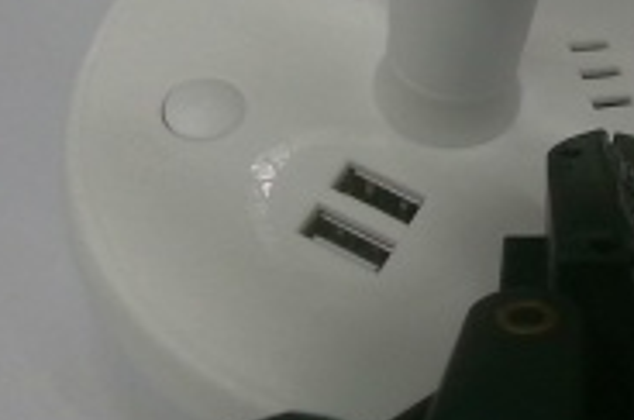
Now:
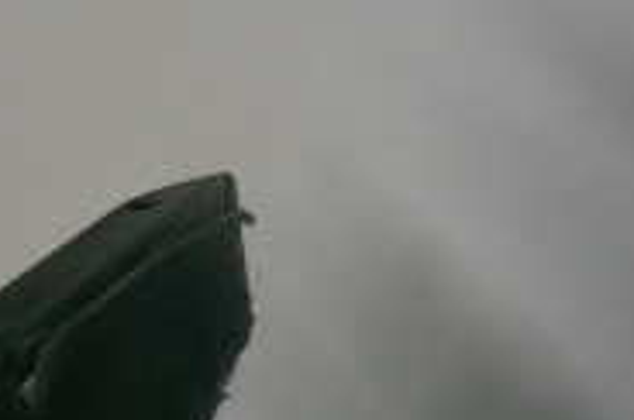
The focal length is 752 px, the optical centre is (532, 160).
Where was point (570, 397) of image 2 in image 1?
out of view
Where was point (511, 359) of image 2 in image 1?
out of view
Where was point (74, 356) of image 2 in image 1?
on the gripper
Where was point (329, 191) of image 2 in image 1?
out of view
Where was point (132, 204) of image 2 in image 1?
on the gripper
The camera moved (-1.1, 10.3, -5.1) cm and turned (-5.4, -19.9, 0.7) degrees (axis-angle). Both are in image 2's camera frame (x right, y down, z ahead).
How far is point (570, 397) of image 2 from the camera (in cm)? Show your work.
Match in image 1: out of view, so can't triangulate
Depth ≈ 12.5 cm
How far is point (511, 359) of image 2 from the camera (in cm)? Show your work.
Match in image 1: out of view, so can't triangulate
Depth ≈ 13.0 cm
